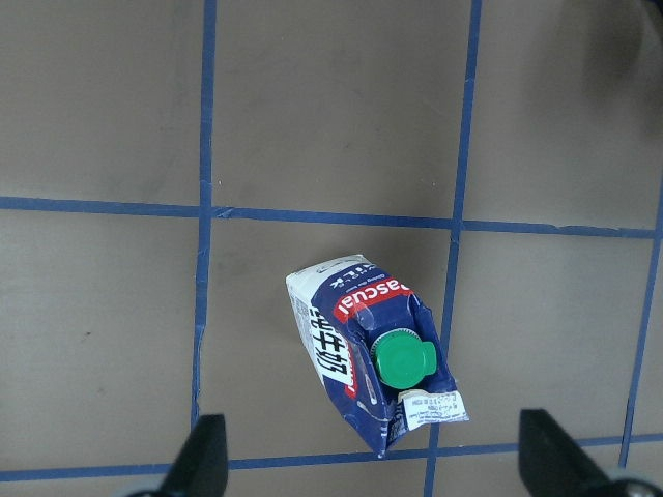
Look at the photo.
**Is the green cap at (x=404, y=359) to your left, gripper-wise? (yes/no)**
No

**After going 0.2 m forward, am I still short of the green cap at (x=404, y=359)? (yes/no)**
No

